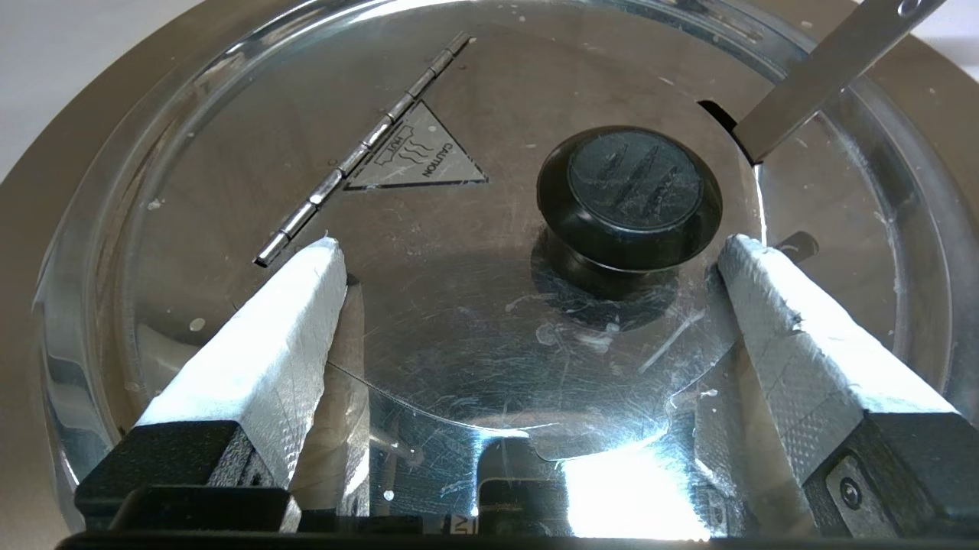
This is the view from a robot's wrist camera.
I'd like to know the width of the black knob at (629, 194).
About 43mm.
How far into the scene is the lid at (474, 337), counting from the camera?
About 123mm.
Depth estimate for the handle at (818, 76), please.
About 138mm.
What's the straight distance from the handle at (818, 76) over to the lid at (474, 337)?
About 121mm.
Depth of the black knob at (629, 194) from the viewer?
About 115mm.
